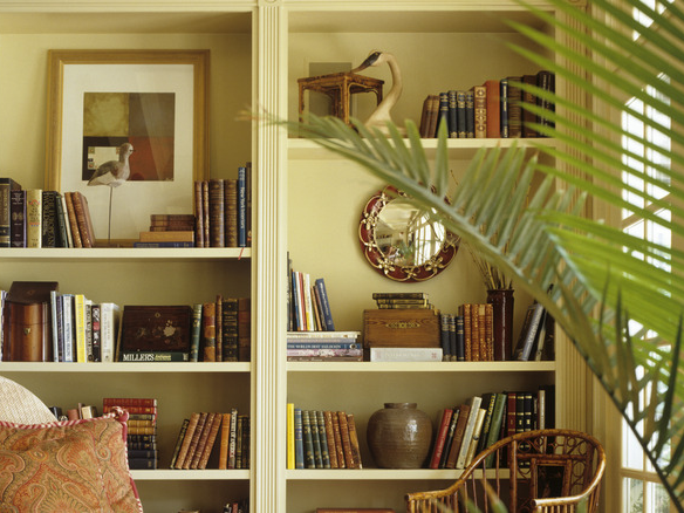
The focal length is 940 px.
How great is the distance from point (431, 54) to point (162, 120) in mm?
1189

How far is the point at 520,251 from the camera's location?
2.91 feet

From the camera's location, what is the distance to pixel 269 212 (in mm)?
3666

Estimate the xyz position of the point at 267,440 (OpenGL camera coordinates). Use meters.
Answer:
(-0.29, -0.71, -3.61)

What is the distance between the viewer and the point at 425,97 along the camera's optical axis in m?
4.06

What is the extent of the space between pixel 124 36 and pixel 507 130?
1.68m

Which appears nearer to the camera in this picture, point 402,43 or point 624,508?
point 624,508

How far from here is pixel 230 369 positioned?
3636 mm

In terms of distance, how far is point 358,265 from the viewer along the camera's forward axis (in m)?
4.00

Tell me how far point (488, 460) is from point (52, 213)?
1.98 m

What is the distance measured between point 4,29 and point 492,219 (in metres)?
3.60

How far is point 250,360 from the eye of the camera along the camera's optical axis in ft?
12.1

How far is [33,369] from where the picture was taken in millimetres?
3628

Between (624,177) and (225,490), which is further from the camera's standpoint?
(225,490)

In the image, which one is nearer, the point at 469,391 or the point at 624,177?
the point at 624,177

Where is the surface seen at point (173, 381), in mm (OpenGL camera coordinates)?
(-708, -526, -3947)

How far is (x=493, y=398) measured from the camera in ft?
12.1

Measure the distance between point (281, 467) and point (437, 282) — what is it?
103 centimetres

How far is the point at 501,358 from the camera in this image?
12.2 feet

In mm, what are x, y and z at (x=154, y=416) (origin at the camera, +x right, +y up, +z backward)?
(-743, -632, -3700)

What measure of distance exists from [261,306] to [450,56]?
1.38 meters
